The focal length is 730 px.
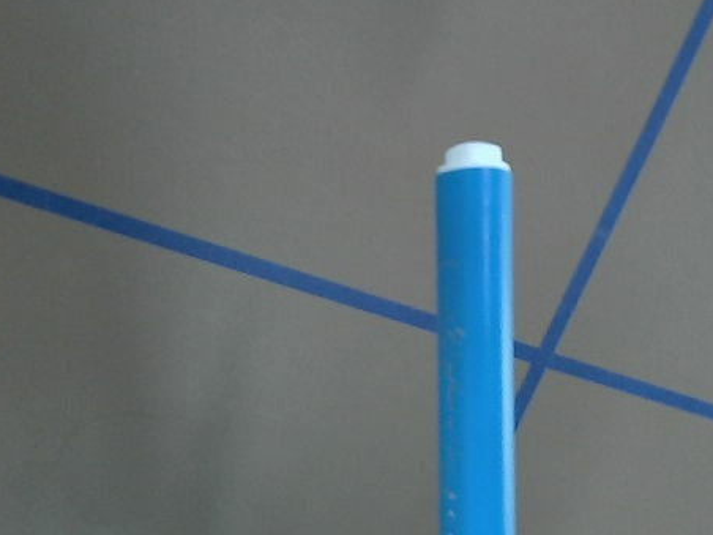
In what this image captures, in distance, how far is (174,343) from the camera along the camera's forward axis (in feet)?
1.265

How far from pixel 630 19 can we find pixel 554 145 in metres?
0.073

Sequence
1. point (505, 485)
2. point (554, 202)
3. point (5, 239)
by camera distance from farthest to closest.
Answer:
point (554, 202) → point (5, 239) → point (505, 485)

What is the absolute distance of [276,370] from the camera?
40.1 cm

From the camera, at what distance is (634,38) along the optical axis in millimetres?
368

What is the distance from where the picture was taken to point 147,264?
0.369 meters

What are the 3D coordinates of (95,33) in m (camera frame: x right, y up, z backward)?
(-0.113, 0.102, -0.329)

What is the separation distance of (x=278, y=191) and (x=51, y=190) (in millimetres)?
103

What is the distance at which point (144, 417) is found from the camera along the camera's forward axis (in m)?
0.398

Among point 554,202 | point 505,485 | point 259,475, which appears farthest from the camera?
point 259,475

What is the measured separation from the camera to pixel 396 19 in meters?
0.347

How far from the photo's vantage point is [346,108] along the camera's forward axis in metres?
0.357

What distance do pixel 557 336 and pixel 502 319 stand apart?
0.997ft

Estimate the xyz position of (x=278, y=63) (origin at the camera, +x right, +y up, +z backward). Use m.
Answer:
(-0.036, 0.095, -0.345)

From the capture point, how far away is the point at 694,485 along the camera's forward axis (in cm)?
48.3

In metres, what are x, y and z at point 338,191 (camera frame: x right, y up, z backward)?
(-0.009, 0.038, -0.371)

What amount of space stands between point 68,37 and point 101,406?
0.604 ft

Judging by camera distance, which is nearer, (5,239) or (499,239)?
(499,239)

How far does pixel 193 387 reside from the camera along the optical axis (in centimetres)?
39.6

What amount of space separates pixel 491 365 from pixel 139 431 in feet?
1.017

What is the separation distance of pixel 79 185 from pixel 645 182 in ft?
0.965

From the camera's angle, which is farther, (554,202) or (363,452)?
(363,452)

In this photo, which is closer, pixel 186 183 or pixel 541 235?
pixel 186 183
